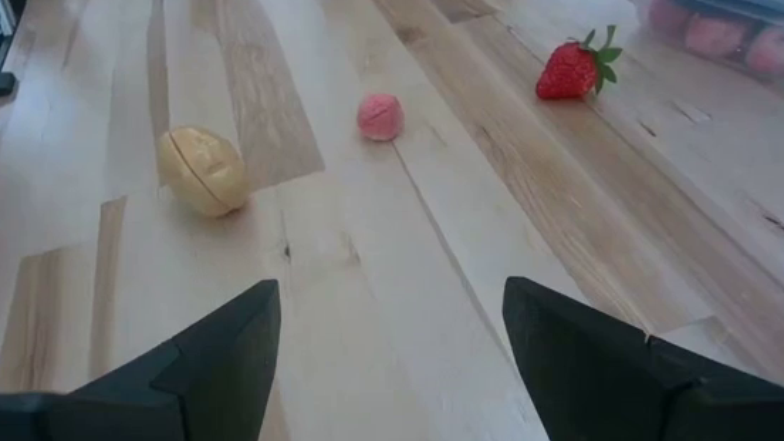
Laying a cloth over one half of the frame, right or left, which half leaves the small red toy strawberry at (577, 71) uncovered?
left

In a horizontally flipped, selfie-style version of this photo, is the small red toy strawberry at (577, 71) on the right or left?
left

